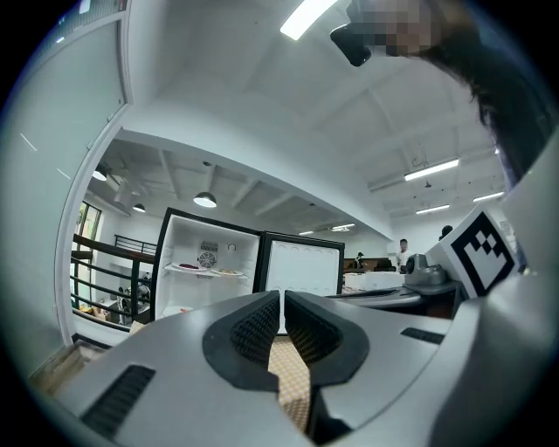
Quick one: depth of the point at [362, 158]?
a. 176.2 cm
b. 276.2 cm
b

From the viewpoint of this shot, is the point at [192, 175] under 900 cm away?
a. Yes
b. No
a

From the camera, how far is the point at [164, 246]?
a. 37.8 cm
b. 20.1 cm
a

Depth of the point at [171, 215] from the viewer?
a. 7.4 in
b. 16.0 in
b

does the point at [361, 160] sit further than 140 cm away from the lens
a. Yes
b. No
a

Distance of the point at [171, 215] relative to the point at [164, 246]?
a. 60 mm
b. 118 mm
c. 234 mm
b

